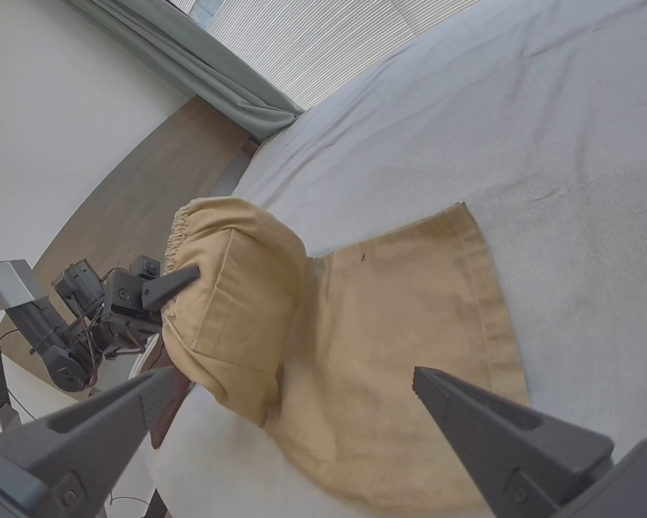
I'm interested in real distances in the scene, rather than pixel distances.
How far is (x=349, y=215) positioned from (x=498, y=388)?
1.000 feet

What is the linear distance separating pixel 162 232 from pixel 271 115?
0.776m

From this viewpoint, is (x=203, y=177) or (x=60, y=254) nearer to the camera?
(x=60, y=254)

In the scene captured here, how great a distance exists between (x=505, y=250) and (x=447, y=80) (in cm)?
42.2

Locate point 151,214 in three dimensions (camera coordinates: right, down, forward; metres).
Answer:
(-0.699, -0.176, 0.899)

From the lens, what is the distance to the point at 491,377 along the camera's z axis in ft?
0.533

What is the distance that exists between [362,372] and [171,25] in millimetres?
1503

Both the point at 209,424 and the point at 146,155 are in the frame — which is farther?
the point at 146,155

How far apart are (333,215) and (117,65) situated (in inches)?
57.66

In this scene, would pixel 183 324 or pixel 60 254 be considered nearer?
pixel 183 324

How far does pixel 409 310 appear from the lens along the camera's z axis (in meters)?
0.242

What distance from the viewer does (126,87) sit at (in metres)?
0.883

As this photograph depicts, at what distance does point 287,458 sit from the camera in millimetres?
225

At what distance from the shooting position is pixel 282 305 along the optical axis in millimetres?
271

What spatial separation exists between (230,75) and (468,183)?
1257mm

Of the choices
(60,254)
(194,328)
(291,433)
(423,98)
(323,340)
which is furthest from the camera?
(60,254)

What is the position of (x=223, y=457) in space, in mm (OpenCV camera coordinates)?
(-124, 263, 274)

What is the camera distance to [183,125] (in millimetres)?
1059

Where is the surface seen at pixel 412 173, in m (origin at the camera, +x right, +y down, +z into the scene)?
(0.129, -0.120, 0.351)

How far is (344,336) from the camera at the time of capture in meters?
0.278

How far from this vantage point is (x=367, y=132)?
529 mm

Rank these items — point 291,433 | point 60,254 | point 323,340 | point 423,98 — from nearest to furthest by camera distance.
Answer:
point 291,433, point 323,340, point 423,98, point 60,254

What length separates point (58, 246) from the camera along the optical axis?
626mm
